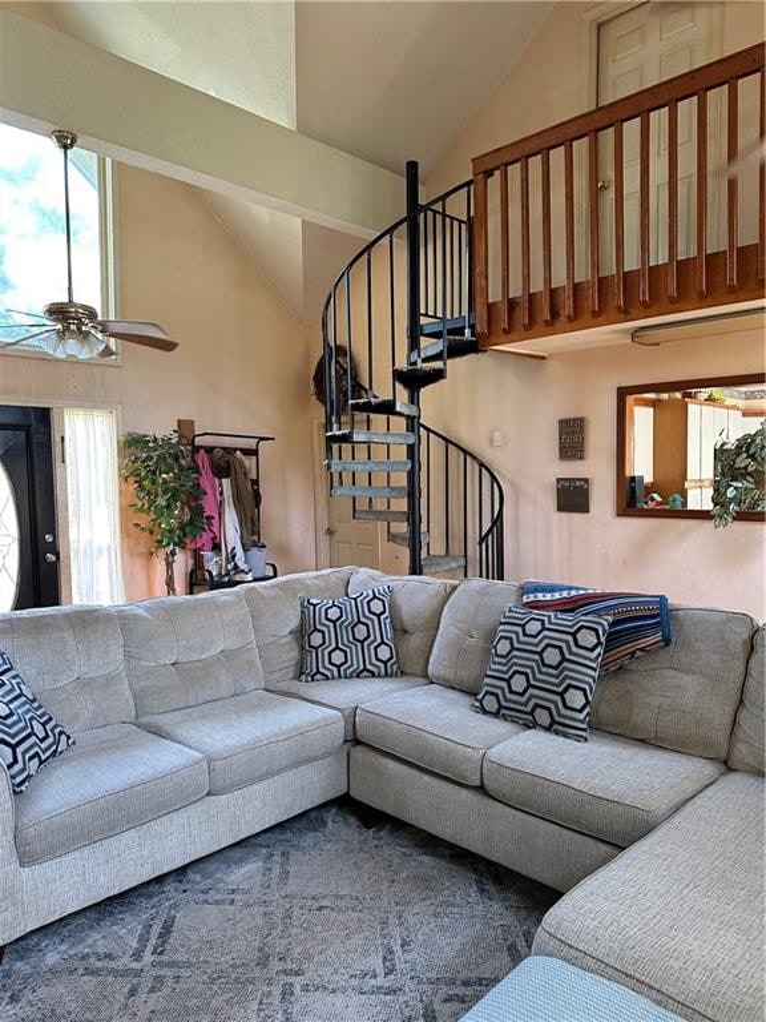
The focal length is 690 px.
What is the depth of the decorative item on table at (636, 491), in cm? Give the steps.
Edge pixels: (636, 475), (636, 508)
Real span: about 22.5 cm
Apparent span = 508 - 475 = 33 px
Depth = focal length * real span / apparent span = 690 * 22.5 / 33 = 470.5 cm
